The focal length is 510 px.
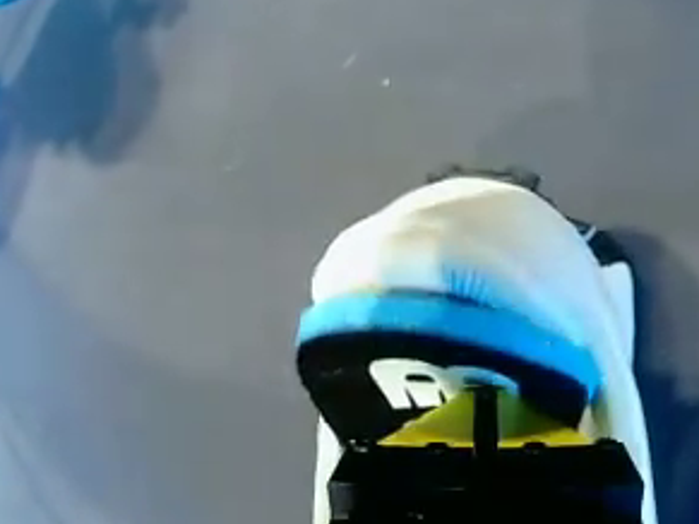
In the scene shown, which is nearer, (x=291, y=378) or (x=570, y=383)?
(x=570, y=383)

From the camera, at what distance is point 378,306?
0.103m

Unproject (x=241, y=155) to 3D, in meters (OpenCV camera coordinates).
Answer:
(-0.052, -0.048, 0.230)

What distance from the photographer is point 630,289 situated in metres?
0.162

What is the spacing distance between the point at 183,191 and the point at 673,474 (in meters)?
0.249

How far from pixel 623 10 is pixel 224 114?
19.1 centimetres

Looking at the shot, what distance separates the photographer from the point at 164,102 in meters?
0.255

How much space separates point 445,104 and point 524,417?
14.1 centimetres

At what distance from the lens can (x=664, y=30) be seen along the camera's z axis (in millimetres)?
163

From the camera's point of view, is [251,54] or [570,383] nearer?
[570,383]

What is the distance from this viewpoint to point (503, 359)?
9.6 centimetres

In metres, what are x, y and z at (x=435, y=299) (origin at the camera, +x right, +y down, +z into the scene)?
(0.017, 0.008, 0.100)

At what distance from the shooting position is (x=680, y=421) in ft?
0.499

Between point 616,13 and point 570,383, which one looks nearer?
point 570,383

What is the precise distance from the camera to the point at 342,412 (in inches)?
4.77

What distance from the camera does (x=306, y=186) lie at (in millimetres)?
216

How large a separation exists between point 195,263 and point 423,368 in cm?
16.1
